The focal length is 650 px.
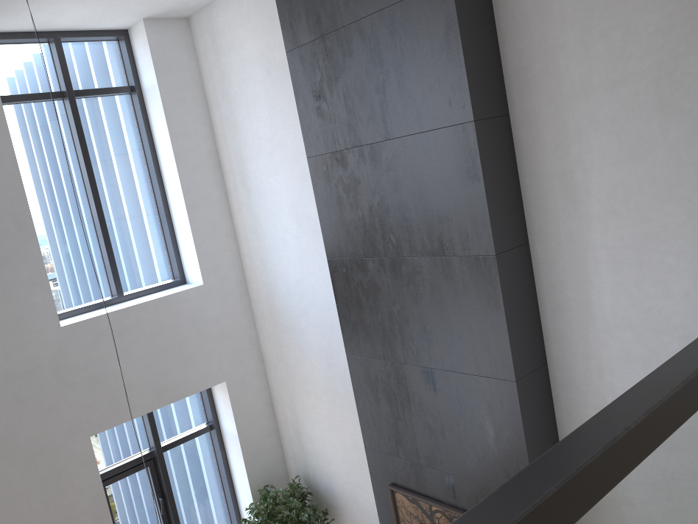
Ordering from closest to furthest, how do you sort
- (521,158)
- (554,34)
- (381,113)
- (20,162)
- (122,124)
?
(554,34) < (521,158) < (381,113) < (20,162) < (122,124)

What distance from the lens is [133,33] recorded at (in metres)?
5.86

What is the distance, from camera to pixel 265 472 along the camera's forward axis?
21.1 ft

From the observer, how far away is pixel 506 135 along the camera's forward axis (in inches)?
144

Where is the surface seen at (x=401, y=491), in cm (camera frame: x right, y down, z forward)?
(38, 164, 469)

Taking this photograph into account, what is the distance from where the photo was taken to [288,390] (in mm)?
6222

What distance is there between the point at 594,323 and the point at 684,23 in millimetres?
1559

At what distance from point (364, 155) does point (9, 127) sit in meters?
3.20

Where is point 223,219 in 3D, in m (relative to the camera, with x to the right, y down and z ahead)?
(-1.19, -0.40, 6.17)

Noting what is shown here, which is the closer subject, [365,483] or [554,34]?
[554,34]

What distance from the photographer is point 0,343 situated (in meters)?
4.93

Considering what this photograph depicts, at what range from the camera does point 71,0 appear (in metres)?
4.82

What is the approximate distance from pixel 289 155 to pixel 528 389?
2.68 meters

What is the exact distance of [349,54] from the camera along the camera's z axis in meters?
4.06

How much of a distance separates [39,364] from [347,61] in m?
3.34

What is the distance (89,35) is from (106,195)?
1407 mm

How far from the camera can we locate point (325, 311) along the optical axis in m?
5.45

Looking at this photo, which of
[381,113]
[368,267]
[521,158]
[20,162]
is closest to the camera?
[521,158]

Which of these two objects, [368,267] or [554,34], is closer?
[554,34]

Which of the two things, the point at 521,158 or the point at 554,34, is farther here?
the point at 521,158

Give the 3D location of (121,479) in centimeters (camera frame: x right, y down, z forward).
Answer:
(-208, 198, 593)

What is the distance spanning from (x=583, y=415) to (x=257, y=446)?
355 cm

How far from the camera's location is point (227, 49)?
561cm
